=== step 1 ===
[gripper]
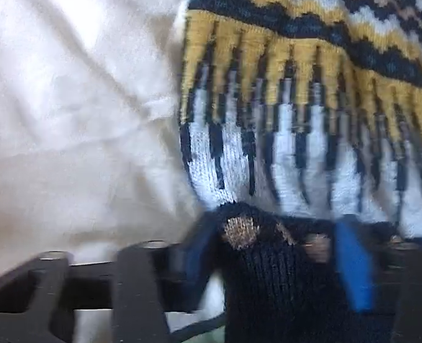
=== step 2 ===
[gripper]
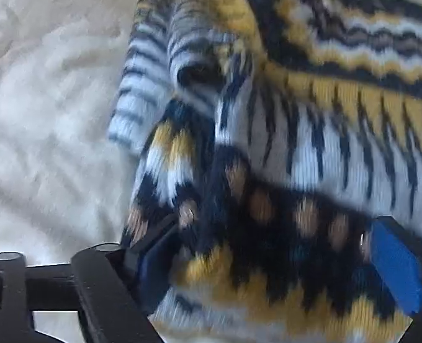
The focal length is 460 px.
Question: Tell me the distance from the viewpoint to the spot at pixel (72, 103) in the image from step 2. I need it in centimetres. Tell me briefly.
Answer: 19.9 cm, roughly.

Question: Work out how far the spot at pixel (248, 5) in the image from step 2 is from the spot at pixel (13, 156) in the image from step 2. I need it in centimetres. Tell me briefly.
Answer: approx 12.7 cm

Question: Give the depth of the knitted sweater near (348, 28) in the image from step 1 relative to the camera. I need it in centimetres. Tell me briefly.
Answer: That's 20.3 cm.

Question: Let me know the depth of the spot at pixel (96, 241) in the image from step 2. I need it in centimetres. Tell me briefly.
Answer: 16.6 cm.

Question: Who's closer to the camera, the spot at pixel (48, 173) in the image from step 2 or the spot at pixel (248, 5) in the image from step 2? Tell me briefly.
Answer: Going with the spot at pixel (48, 173) in the image from step 2.

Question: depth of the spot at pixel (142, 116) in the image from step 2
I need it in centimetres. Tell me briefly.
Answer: Maybe 18.4 cm.

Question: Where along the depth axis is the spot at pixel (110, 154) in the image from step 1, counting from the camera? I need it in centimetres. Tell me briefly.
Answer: Close to 15.0 cm.

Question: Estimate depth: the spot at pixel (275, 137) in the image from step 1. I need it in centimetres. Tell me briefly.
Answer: Roughly 16.1 cm from the viewpoint.

